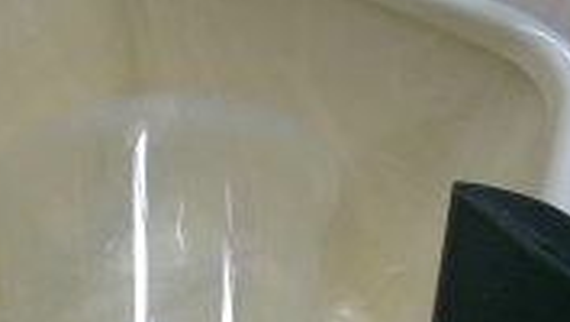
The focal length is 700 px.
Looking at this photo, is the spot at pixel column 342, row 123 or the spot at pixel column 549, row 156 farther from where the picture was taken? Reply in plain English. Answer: Comparing the spot at pixel column 342, row 123 with the spot at pixel column 549, row 156, the object at greater depth is the spot at pixel column 342, row 123.
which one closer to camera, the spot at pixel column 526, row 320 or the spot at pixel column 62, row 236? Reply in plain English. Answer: Depth-wise, of the spot at pixel column 526, row 320 and the spot at pixel column 62, row 236, the nearer is the spot at pixel column 526, row 320.
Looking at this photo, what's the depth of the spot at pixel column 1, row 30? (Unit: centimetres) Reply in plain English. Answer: Seen from the camera, the spot at pixel column 1, row 30 lies at a depth of 19 cm.
